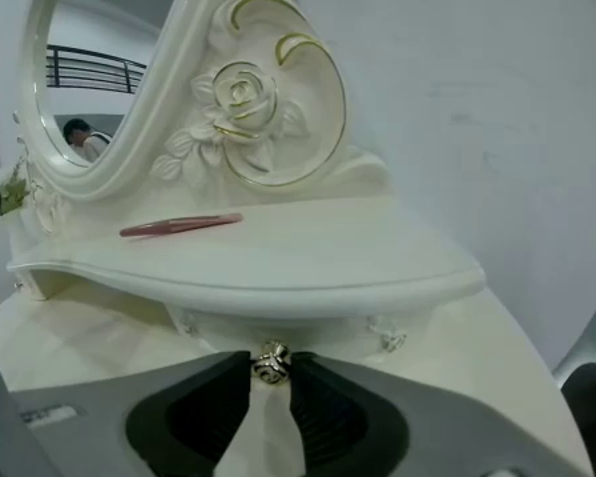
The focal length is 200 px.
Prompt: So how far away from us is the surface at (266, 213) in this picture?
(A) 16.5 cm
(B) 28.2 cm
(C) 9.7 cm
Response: A

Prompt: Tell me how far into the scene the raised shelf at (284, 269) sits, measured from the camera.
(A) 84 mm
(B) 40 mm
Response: A

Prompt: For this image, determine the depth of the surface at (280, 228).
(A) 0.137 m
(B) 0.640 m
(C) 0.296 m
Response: A

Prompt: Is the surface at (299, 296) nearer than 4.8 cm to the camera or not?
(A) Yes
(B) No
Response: B

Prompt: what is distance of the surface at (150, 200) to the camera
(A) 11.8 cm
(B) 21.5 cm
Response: B

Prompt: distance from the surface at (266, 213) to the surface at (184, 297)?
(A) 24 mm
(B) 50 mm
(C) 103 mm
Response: C

